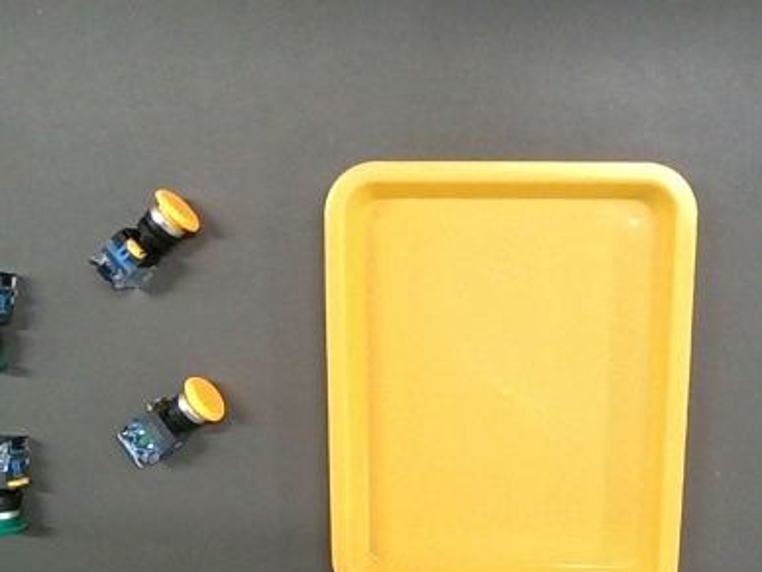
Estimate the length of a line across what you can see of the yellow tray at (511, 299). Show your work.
True span ≈ 26.7 cm
Edges: (328, 387), (686, 387)
Apparent span = 686 - 328 = 358 px
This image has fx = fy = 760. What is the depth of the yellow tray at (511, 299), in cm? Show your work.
Depth = focal length × true span / apparent span = 760 × 26.7 / 358 = 56.7 cm
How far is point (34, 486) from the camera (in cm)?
62.5
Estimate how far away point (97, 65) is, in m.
0.57
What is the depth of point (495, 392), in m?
0.59
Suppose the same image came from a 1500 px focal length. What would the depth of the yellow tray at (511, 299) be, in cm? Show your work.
Depth = focal length × true span / apparent span = 1500 × 26.7 / 358 = 111.9 cm
